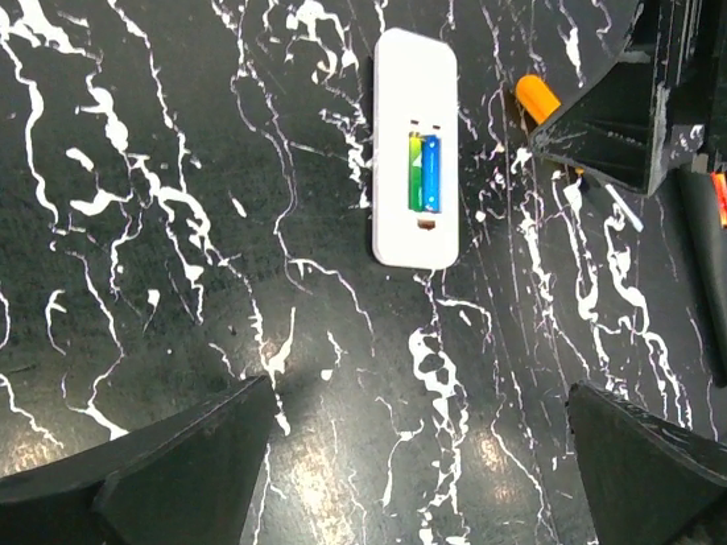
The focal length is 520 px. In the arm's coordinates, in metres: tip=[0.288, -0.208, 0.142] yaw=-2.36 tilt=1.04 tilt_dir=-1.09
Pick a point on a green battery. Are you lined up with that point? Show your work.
Green battery: at (414, 164)
Where the gripper would land, going straight down: (304, 381)
Error right in the image ≈ 0.051 m
Error up in the image ≈ 0.118 m
Image right, in the arm's axes = (cos(yaw), sin(yaw)) = (cos(-2.36), sin(-2.36)) = (-0.710, -0.704)
Image up, in the arm's axes = (-sin(yaw), cos(yaw)) = (0.704, -0.710)
Move = error right * image right + error up * image up = 0.051 * (-0.710, -0.704) + 0.118 * (0.704, -0.710) = (0.047, -0.120) m
Target = tip + move = (0.288, -0.208) + (0.047, -0.120) = (0.335, -0.328) m
Distance to move = sqrt(0.047^2 + (-0.120)^2) = 0.129 m
Lined up (within 0.02 m)? 0.129 >= 0.02, so no
